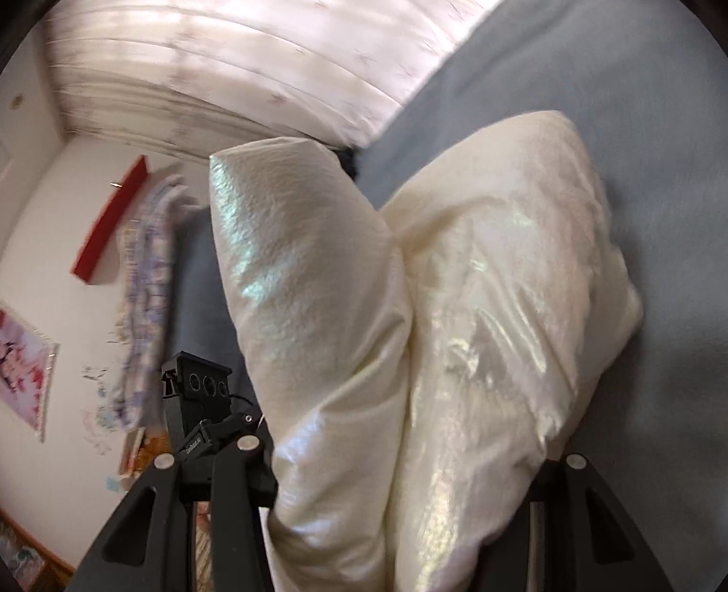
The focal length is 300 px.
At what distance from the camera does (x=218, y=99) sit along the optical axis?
84.7cm

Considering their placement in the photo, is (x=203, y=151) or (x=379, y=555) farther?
(x=203, y=151)

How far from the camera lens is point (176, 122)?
37.57 inches

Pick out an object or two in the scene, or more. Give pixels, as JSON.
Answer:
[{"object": "bed", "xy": [679, 182]}, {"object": "red shelf", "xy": [110, 225]}, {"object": "jacket", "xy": [416, 345]}]

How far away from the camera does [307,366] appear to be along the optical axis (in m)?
0.076

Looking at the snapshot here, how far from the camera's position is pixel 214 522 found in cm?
4.6

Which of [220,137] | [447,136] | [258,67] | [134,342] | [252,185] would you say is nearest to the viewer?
[252,185]

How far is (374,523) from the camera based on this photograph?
63 millimetres

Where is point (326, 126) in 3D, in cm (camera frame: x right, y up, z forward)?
(-13.8, 62.3, 95.7)

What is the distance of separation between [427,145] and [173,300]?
60.2cm

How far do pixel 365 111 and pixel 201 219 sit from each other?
628mm

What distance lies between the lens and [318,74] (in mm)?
745

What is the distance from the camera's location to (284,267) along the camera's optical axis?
3.06 inches

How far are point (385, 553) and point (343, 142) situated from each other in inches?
45.75

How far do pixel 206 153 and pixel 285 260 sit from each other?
1.468 meters

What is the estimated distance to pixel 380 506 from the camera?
0.214 feet

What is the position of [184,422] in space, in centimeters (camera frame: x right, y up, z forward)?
(-18.5, -12.6, 24.1)

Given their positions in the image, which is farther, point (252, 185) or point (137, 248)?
point (137, 248)
